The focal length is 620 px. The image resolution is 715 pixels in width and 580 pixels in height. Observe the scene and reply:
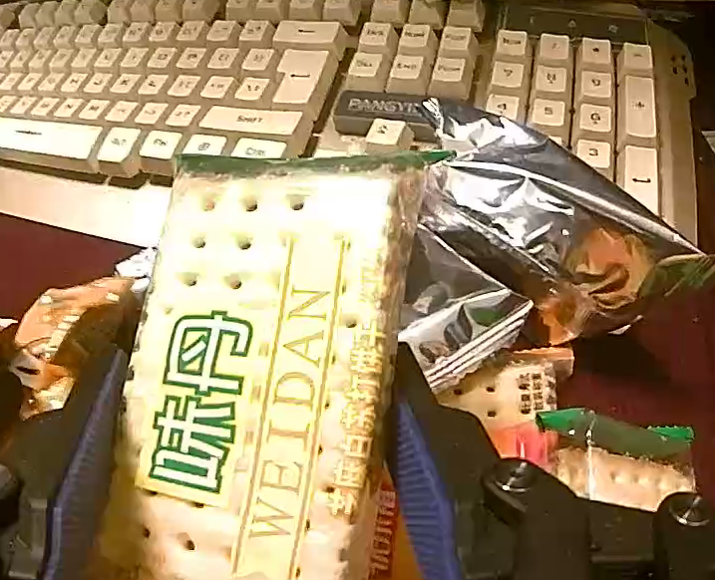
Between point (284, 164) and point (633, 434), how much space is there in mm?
109

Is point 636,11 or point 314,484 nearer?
point 314,484

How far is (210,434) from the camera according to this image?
100mm

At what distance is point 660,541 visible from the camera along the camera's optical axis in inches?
2.96

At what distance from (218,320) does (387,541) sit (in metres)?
0.076

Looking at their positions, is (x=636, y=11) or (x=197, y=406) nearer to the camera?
(x=197, y=406)

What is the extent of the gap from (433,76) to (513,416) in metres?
0.147

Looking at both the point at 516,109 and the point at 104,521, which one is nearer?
the point at 104,521

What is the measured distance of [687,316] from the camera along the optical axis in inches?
7.58

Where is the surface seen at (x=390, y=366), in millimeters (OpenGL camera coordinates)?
(6, -13, -105)

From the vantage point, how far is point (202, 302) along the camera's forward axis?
0.354 ft

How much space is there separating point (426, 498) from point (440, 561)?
11 mm

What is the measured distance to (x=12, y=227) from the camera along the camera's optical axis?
0.903 feet

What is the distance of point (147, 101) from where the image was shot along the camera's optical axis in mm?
278

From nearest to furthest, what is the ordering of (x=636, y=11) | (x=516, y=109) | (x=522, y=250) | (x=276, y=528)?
(x=276, y=528) → (x=522, y=250) → (x=516, y=109) → (x=636, y=11)

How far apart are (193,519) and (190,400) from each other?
0.021 metres

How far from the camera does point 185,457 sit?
10.0 centimetres

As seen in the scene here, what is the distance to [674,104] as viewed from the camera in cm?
23.1

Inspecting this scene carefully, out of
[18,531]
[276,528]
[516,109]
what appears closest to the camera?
[18,531]

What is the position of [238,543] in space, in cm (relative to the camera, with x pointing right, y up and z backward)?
(-1.8, -4.3, -9.5)

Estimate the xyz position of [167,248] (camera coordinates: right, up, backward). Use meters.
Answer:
(-0.036, 0.008, -0.113)

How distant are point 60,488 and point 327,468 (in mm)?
41

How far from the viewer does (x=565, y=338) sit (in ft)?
0.614
